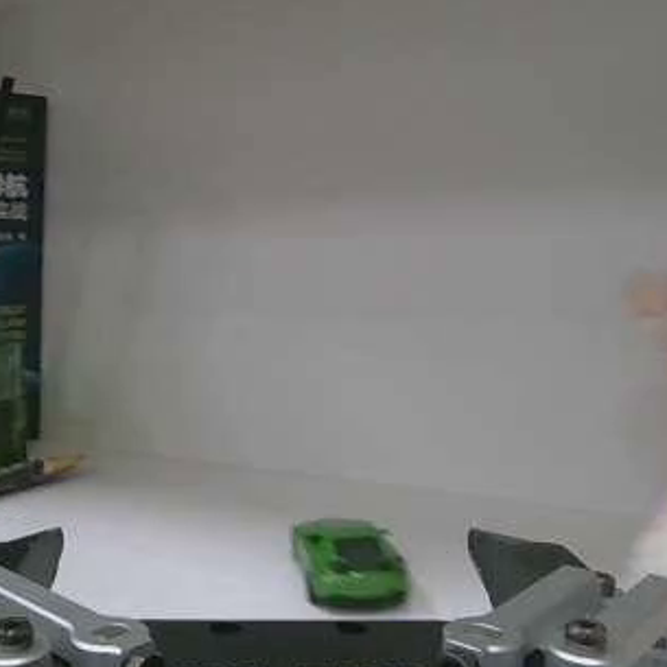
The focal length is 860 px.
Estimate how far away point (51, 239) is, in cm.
63.0
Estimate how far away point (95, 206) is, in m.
0.601
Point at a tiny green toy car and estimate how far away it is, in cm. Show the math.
Position in the image: (350, 560)
Opposite edges: (298, 564), (403, 564)
Span in pixels = 403 − 298 = 105 px
Actual span ≈ 4.1 cm
Depth = focal length × actual span ÷ span in pixels = 860 × 4.1 ÷ 105 = 33.6 cm
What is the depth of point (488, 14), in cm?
43.1
